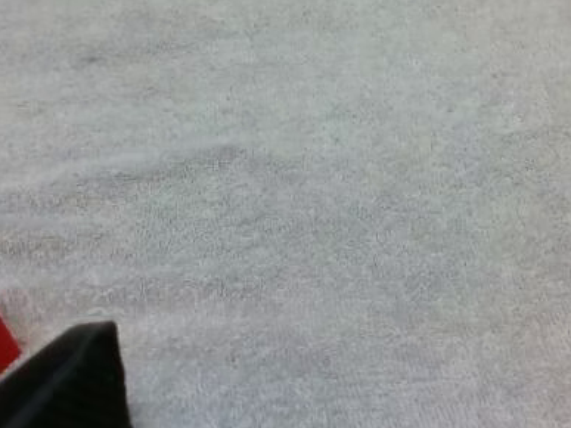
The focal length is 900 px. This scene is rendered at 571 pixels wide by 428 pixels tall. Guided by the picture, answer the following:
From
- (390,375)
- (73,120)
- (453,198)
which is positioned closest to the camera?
(390,375)

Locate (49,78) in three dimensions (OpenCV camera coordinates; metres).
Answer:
(-0.133, -0.077, 0.519)

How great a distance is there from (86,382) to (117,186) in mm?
361

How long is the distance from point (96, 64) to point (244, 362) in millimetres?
229

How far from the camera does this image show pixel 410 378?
360 millimetres

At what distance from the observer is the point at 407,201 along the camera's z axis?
42.5 cm

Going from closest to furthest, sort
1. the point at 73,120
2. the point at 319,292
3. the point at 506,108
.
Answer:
the point at 319,292
the point at 506,108
the point at 73,120

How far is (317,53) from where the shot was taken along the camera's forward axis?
509mm

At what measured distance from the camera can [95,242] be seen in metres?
0.430

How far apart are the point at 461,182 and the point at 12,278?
213 mm

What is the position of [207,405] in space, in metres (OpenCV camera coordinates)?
(-0.031, 0.076, 0.364)

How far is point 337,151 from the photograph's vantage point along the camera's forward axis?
0.454 meters

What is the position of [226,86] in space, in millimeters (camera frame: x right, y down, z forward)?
(-33, -71, 498)

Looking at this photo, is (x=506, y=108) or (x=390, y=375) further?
(x=506, y=108)

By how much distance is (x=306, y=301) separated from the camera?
392 millimetres

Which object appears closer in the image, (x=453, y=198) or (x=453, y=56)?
(x=453, y=198)

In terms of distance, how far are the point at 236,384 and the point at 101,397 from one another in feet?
0.886

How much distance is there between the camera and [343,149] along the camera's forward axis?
454mm

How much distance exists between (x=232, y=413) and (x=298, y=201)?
0.379ft

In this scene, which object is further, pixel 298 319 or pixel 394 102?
pixel 394 102

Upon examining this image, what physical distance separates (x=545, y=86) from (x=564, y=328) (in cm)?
15.5

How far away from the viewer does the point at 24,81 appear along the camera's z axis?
52.0 cm

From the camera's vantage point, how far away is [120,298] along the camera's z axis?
1.330 ft
